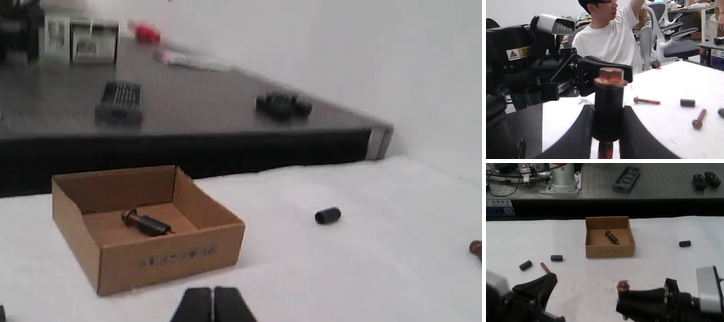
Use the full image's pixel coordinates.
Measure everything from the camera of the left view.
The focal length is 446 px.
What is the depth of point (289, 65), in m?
1.13
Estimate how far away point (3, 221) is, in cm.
46.1
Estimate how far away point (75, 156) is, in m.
0.58
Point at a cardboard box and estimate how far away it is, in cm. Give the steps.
Pixel: (172, 263)
Edges: (63, 237), (242, 220)
Apparent size = √((242 - 63)² + (237 - 220)²) = 180 px
True size ≈ 17.8 cm
Distance from the camera = focal length × true size / apparent size = 446 × 17.8 / 180 = 44.1 cm
